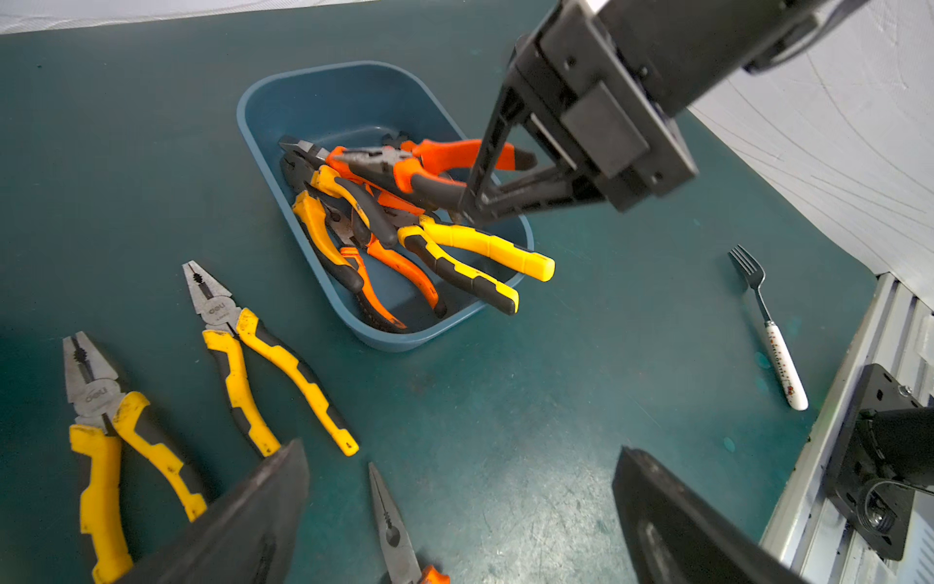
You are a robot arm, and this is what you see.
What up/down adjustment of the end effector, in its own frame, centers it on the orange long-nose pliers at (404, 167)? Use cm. Up: 5.6 cm.
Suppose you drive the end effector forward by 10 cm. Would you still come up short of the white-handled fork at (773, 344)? Yes.
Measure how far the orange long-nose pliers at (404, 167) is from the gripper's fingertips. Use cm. 16.2 cm.
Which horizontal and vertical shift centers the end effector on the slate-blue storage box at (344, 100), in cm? Left: 10.4 cm; up: 9.1 cm.
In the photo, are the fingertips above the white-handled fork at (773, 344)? No.
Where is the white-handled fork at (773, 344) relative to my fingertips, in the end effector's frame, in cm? Right: 33.5 cm; down: 12.7 cm; forward: 22.2 cm.
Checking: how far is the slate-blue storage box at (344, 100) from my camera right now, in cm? 28.9 cm.
